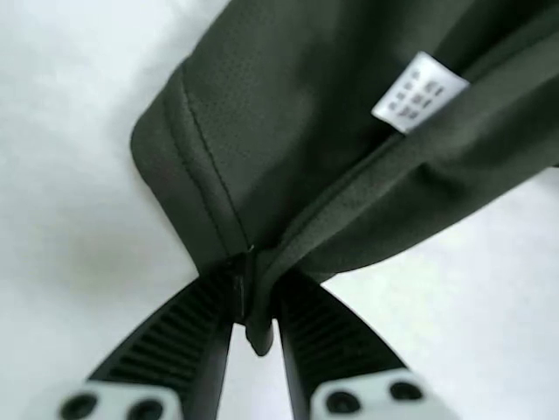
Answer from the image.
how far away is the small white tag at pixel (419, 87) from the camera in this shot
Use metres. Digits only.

0.098

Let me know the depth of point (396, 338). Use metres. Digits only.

0.147

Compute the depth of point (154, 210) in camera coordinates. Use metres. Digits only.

0.122

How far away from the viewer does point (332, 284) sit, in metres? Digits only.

0.135

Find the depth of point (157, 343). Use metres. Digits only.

0.090

